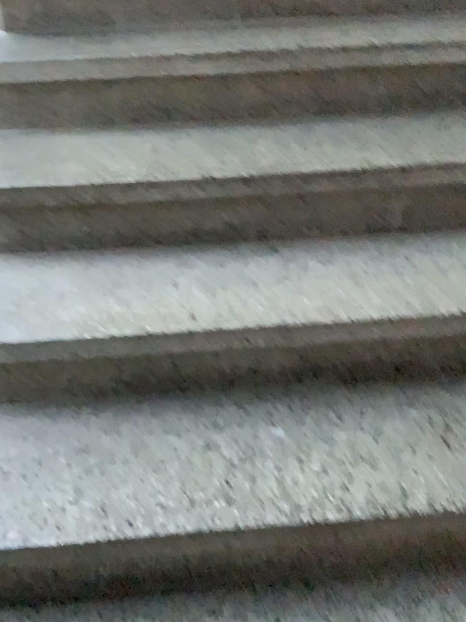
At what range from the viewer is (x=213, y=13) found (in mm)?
1842

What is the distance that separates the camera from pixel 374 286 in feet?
4.40

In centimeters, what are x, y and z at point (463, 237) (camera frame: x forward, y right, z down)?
(152, 49, -16)

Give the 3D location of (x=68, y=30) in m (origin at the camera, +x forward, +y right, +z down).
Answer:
(1.88, -0.43, -0.74)

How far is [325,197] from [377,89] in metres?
0.37

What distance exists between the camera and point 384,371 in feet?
4.38

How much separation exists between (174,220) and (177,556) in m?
0.70

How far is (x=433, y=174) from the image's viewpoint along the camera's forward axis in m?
1.46

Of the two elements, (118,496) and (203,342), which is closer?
(118,496)

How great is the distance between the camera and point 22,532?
1.05 meters

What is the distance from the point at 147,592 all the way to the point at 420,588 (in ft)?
1.46

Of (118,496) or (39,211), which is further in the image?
(39,211)

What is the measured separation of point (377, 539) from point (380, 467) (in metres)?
0.12

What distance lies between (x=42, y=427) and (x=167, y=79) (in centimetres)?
85

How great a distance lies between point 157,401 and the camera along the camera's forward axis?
1332 millimetres

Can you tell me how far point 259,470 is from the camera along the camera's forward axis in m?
1.15

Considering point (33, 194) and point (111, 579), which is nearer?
point (111, 579)

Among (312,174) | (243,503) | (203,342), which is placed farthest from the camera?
(312,174)

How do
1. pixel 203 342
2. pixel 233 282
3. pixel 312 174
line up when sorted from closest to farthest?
1. pixel 203 342
2. pixel 233 282
3. pixel 312 174

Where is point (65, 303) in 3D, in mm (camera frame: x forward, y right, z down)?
(1324, -314, -15)

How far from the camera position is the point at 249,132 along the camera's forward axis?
5.34 ft

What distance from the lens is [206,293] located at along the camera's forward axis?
4.39 ft

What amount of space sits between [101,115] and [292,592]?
1.13m
